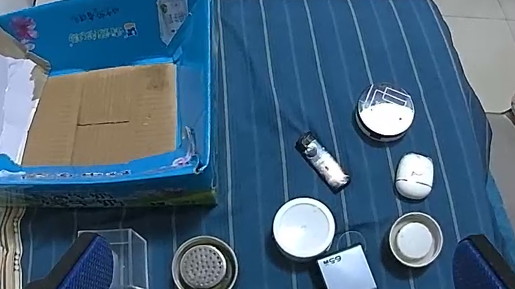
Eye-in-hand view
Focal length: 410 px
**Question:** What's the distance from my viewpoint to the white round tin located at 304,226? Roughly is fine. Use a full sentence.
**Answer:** In this image, the depth of the white round tin located at 304,226 is roughly 43 centimetres.

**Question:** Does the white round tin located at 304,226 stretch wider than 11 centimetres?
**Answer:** No

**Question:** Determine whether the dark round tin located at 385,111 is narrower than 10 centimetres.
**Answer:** Yes

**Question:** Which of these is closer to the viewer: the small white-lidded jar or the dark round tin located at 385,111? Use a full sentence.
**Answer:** When the small white-lidded jar and the dark round tin located at 385,111 are compared by distance to the camera, the closer is the small white-lidded jar.

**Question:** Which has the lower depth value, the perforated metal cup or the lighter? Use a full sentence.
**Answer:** Of the two, the perforated metal cup and the lighter, the one nearest the camera is the perforated metal cup.

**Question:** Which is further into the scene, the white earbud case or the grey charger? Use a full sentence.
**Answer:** Of the white earbud case and the grey charger, the more distant from the viewpoint is the white earbud case.

